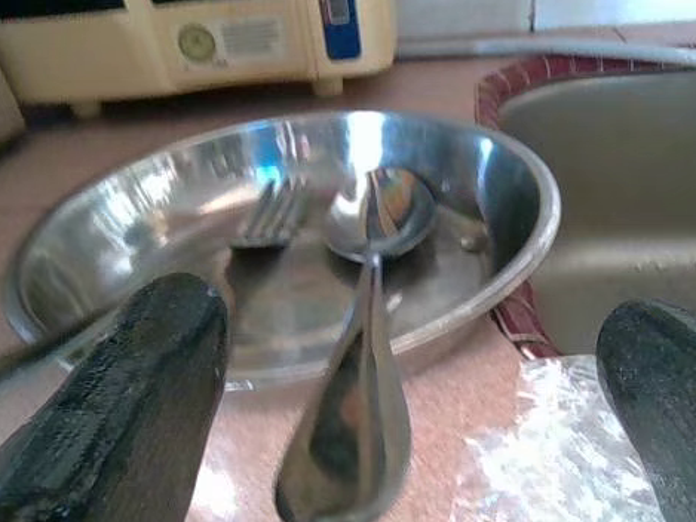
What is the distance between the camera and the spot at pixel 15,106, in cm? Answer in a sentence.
The z-distance from the camera to the spot at pixel 15,106 is 34.8 cm.

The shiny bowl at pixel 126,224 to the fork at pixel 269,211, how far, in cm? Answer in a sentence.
distance from the shiny bowl at pixel 126,224 to the fork at pixel 269,211 is roughly 5.2 cm

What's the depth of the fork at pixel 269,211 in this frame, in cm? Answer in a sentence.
The camera depth at the fork at pixel 269,211 is 23.5 cm.

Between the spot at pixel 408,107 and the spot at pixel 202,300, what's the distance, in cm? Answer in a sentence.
From the spot at pixel 408,107 to the spot at pixel 202,300 it is 27.0 cm.

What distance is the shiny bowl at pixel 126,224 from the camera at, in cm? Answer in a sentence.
The estimated depth of the shiny bowl at pixel 126,224 from the camera is 22.0 cm.

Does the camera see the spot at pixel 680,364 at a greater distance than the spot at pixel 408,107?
No.

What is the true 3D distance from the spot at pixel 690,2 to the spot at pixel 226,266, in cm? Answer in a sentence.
The Euclidean distance from the spot at pixel 690,2 to the spot at pixel 226,266 measures 41.2 cm.

